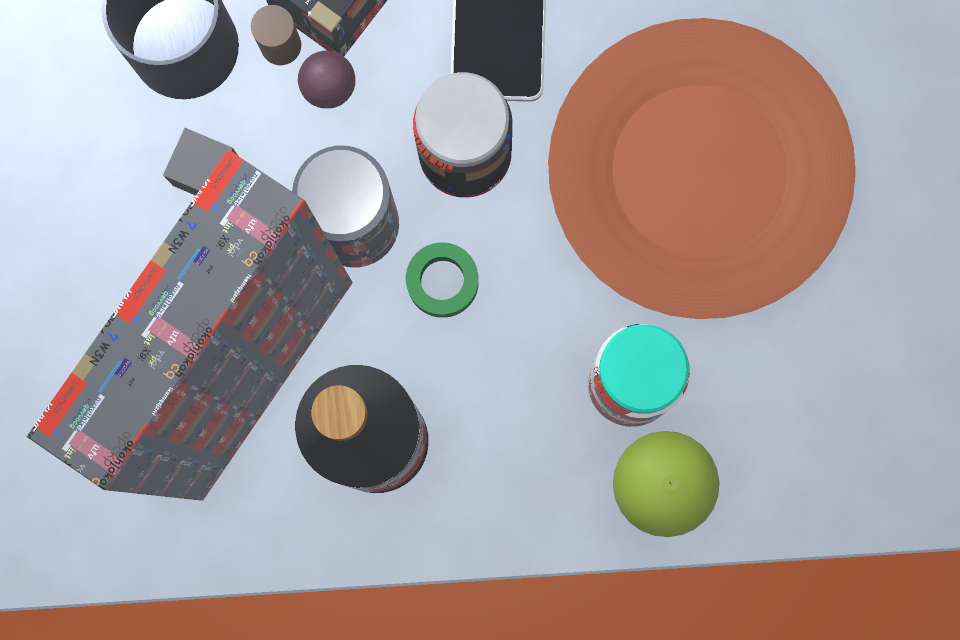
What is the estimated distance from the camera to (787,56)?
4.101 feet

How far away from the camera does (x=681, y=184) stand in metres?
1.250

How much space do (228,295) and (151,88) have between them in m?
0.386

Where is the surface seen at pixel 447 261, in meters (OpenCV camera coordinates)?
(-0.024, -0.044, 1.248)

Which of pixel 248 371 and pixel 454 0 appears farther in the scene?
pixel 454 0

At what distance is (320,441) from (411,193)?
0.301m

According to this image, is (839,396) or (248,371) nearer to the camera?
(248,371)

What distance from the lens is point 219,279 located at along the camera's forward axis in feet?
3.056

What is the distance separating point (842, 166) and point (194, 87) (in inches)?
18.99

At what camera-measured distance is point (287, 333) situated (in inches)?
44.53

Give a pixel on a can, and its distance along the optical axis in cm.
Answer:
(350,203), 113.0 cm

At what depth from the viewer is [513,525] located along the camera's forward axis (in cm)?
122.3

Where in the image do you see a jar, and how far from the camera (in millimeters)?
(638, 375), 1117 millimeters

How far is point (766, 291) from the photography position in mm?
1229

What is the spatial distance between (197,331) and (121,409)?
0.195 feet

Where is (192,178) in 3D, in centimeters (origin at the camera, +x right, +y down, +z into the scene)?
(-20.9, -10.3, 121.9)

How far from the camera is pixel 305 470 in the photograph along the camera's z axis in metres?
1.230

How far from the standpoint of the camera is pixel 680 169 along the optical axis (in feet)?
4.104
